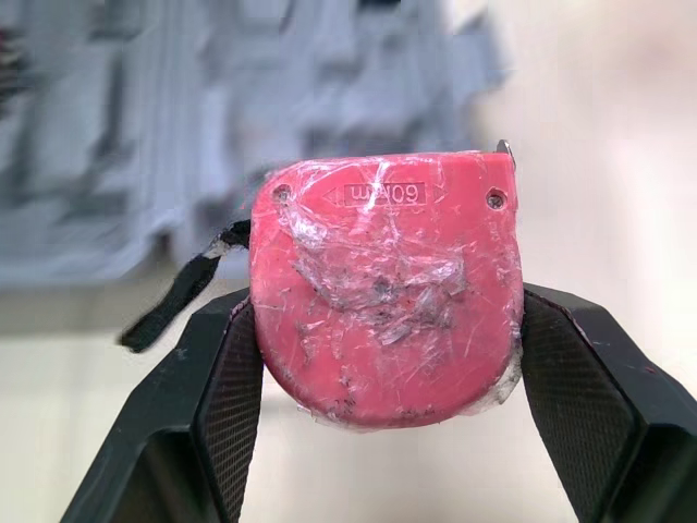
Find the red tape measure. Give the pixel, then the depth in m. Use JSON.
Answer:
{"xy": [380, 288], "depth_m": 0.088}

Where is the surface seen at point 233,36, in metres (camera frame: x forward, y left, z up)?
(0.203, 0.056, 0.108)

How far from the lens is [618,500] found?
0.062m

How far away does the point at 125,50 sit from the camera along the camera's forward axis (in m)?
0.185

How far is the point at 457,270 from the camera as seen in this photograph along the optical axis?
8.8cm

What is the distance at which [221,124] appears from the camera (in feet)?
0.591

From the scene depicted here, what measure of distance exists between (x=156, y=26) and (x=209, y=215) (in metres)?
0.089

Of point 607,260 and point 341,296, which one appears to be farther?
point 607,260

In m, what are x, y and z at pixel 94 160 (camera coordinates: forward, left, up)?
(0.163, 0.100, 0.039)

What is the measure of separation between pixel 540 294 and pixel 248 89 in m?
0.159

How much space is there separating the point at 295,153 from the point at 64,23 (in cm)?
12.1

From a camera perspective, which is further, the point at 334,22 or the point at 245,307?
the point at 334,22

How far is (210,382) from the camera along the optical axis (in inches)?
2.56

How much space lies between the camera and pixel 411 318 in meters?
0.087

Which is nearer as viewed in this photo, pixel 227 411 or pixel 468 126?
pixel 227 411

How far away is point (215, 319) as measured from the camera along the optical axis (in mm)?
81

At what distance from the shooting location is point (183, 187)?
0.163 meters
